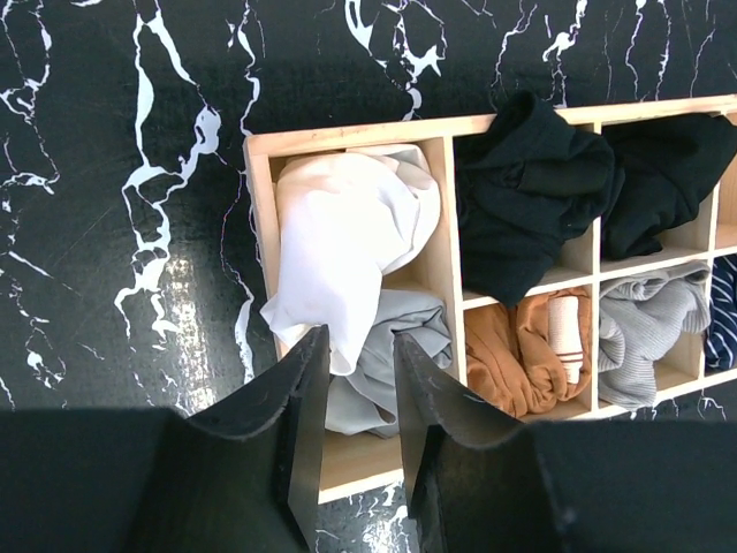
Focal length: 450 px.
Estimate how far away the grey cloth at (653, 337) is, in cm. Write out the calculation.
True span: about 7.1 cm
Edge pixels: (653, 271), (653, 403)
Span in pixels = 403 - 271 = 132 px
Distance = focal length * true span / span in pixels = 450 * 7.1 / 132 = 24.2 cm
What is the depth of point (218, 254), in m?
0.216
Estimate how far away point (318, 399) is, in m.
0.110
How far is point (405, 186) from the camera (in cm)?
18.1
